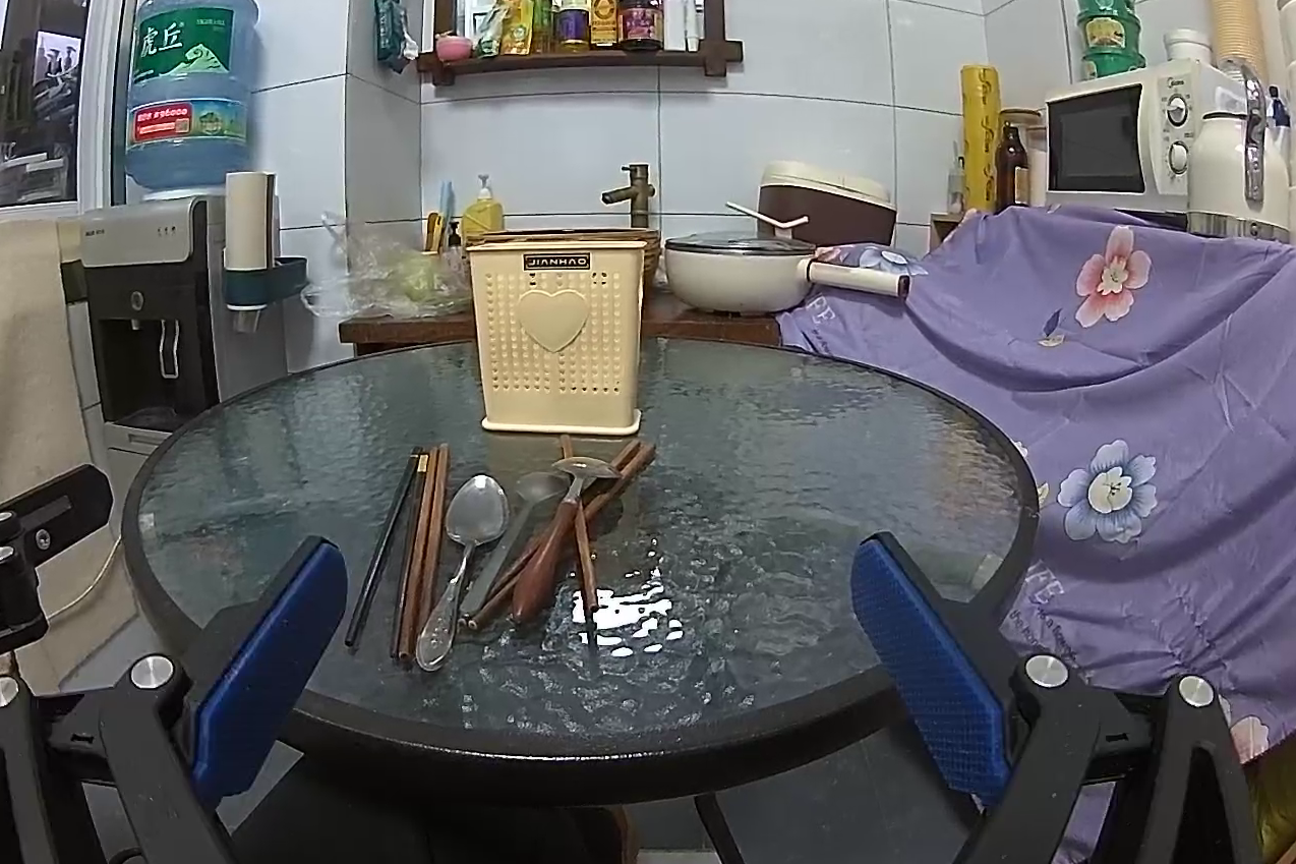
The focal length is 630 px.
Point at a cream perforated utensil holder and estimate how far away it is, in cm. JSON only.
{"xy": [560, 338], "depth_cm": 50.3}
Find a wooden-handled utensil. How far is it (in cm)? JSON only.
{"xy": [552, 550], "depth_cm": 31.2}
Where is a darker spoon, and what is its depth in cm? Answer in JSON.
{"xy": [532, 499], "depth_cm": 38.5}
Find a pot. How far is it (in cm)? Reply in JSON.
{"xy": [735, 275], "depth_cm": 103.1}
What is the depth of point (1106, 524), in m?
0.509
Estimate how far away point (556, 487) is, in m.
0.393
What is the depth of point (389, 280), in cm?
114.5
